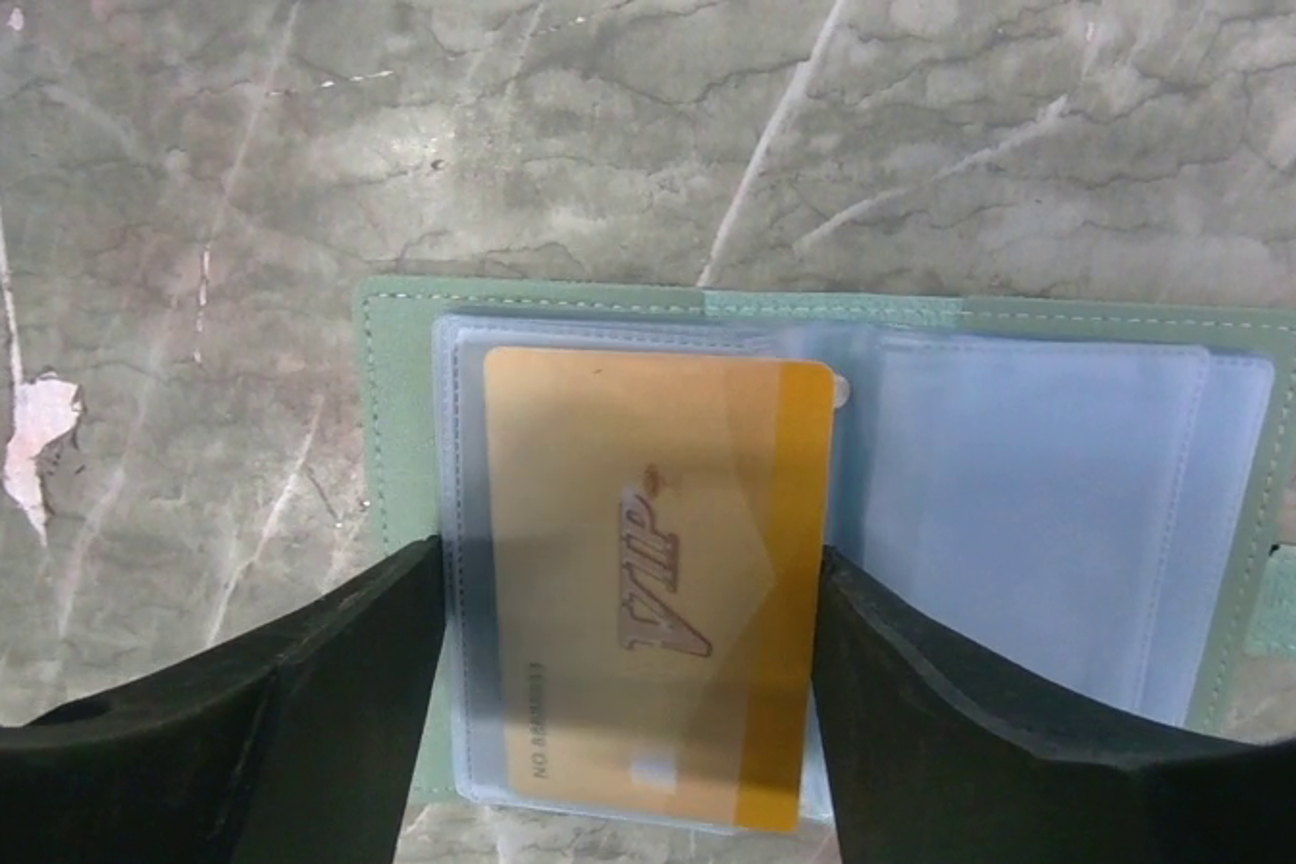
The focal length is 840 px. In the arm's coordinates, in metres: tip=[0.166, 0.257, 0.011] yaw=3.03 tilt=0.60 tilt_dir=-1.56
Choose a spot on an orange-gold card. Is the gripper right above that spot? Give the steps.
Orange-gold card: at (657, 451)
Where the gripper would land: (620, 562)
Offset right in the image ~ 0.007 m
Offset up in the image ~ 0.023 m
Image right, in the arm's axes = (cos(yaw), sin(yaw)) = (cos(3.03), sin(3.03)) = (-0.994, 0.111)
Image up, in the arm's axes = (-sin(yaw), cos(yaw)) = (-0.111, -0.994)
Move = offset right * image right + offset up * image up = 0.007 * (-0.994, 0.111) + 0.023 * (-0.111, -0.994) = (-0.010, -0.022) m
New position = tip + move = (0.166, 0.257) + (-0.010, -0.022) = (0.156, 0.235) m
Length of the move = sqrt((-0.010)**2 + (-0.022)**2) = 0.024 m
Lined up (within 0.02 m)? 0.024 >= 0.02, so no
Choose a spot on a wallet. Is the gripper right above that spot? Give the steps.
Wallet: at (1065, 441)
Where the gripper would land: (620, 562)
Offset right in the image ~ 0.076 m
Offset up in the image ~ 0.022 m
Image right, in the arm's axes = (cos(yaw), sin(yaw)) = (cos(3.03), sin(3.03)) = (-0.994, 0.111)
Image up, in the arm's axes = (-sin(yaw), cos(yaw)) = (-0.111, -0.994)
Move = offset right * image right + offset up * image up = 0.076 * (-0.994, 0.111) + 0.022 * (-0.111, -0.994) = (-0.078, -0.013) m
New position = tip + move = (0.166, 0.257) + (-0.078, -0.013) = (0.088, 0.244) m
Length of the move = sqrt((-0.078)**2 + (-0.013)**2) = 0.079 m
Lined up (within 0.02 m)? 0.079 >= 0.02, so no
